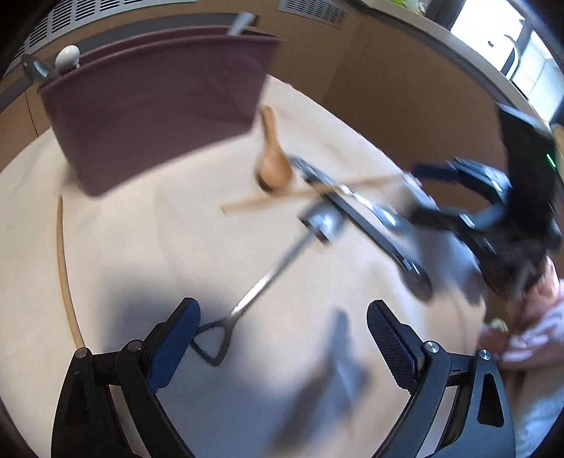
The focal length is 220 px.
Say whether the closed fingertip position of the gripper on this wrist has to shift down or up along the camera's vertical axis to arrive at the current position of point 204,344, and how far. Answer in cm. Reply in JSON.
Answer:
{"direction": "down", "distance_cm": 2.8}

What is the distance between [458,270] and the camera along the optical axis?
20.5 cm

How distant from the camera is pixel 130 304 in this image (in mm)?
108

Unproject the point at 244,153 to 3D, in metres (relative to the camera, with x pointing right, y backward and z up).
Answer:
(-0.037, -0.197, 0.082)

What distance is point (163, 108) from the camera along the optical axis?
10.9 centimetres

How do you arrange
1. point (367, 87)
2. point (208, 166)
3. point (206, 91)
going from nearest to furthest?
1. point (206, 91)
2. point (208, 166)
3. point (367, 87)

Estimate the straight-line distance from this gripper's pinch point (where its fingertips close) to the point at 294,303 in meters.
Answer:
0.01

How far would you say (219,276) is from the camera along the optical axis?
13.5cm

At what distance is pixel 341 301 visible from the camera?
14.9cm

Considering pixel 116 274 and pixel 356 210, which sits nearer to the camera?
pixel 116 274

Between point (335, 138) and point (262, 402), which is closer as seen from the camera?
point (262, 402)

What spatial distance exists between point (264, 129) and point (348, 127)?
0.436 ft

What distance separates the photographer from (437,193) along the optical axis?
1.910 ft

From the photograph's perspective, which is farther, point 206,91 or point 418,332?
point 418,332

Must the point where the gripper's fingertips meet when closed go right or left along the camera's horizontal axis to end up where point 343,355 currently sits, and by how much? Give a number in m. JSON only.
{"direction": "right", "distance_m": 0.042}

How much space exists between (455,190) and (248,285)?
2.394 feet

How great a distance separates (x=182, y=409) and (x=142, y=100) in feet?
0.61

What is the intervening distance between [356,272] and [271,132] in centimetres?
16.9

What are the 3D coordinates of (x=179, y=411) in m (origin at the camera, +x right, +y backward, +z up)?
(-0.060, -0.086, -0.101)

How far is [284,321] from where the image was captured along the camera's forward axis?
13.3 centimetres

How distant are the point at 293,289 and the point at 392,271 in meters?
0.10

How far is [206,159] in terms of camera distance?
18.0 centimetres

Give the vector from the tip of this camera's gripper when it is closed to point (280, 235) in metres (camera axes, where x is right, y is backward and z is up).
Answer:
(-0.002, -0.032, 0.037)

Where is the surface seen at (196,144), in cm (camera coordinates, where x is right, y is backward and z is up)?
(-7.2, -16.0, 7.9)

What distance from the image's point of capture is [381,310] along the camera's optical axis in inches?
3.77

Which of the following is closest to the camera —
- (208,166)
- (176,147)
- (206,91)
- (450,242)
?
(206,91)

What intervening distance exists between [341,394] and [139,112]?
0.744 ft
